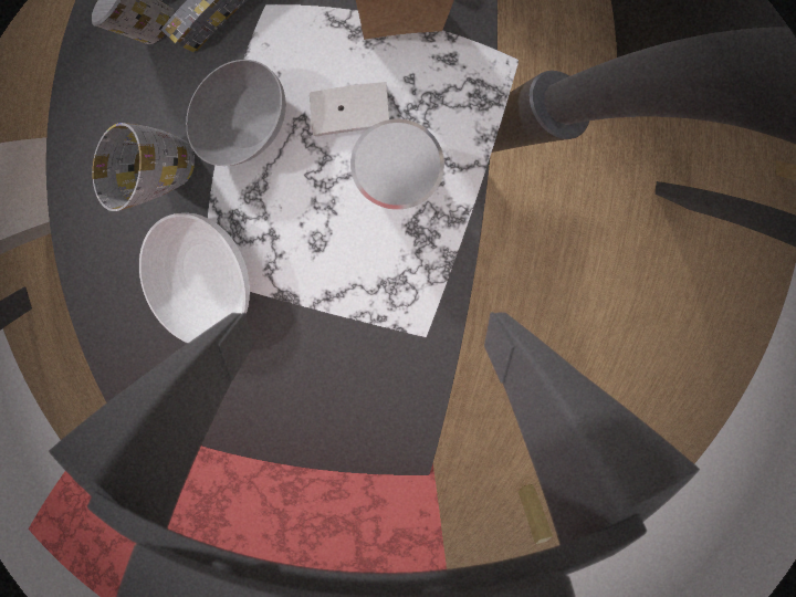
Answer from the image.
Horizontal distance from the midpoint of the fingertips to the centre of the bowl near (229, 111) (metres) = 0.217m
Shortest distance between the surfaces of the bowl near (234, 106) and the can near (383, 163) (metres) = 0.092m
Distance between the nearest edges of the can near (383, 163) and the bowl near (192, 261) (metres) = 0.162m
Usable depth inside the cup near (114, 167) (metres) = 0.114m
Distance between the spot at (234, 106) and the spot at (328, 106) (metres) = 0.122m
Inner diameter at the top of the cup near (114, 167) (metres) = 0.090m
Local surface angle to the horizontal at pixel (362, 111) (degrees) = 0°
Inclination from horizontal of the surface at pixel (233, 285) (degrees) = 23°
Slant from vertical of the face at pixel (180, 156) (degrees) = 10°
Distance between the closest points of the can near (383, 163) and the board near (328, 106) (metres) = 0.012m
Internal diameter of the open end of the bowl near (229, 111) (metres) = 0.118m
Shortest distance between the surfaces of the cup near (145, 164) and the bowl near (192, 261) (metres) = 0.027m
